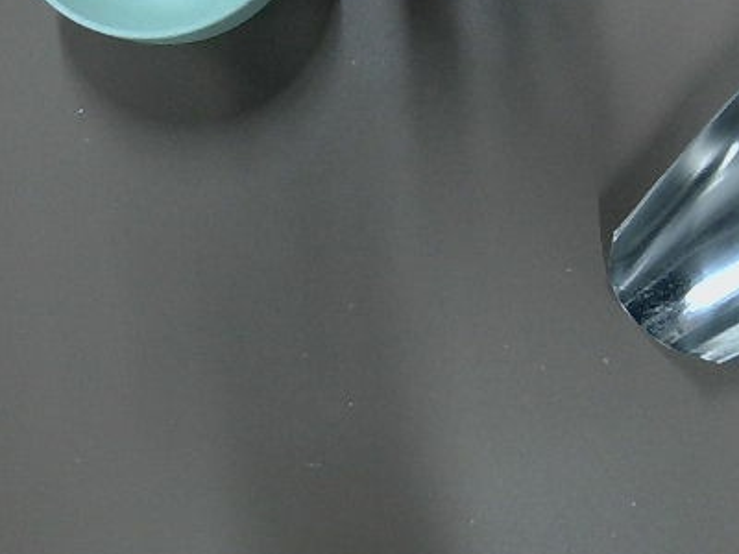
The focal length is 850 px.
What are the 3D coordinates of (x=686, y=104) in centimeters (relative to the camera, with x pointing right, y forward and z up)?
(13.7, 37.0, 7.5)

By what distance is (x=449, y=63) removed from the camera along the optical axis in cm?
38.3

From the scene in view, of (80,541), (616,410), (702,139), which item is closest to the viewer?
(702,139)

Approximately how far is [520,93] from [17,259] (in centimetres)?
24.7

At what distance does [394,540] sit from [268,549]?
57 millimetres

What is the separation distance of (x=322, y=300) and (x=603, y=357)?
12.6 cm

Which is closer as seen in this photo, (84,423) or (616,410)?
(616,410)

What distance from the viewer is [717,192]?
0.346 metres

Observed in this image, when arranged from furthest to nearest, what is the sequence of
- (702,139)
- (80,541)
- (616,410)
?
(80,541) > (616,410) > (702,139)

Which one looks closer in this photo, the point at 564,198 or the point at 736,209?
the point at 736,209

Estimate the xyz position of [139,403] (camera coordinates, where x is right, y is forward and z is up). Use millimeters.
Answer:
(-107, 396, -59)

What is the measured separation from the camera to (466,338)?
378mm

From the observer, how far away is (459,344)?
0.379 meters

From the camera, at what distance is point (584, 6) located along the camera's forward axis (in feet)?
1.235

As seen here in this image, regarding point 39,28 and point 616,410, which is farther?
point 39,28

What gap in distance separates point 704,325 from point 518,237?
0.086 meters

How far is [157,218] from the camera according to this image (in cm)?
39.8

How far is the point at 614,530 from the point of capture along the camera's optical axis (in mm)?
367

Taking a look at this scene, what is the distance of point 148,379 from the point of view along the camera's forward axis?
0.396 metres

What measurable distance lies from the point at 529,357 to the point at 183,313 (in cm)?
15.8

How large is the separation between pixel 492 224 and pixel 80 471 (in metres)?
0.222

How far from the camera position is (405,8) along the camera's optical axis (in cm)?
38.7

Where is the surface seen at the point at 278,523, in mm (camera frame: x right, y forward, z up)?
(-41, 386, -112)
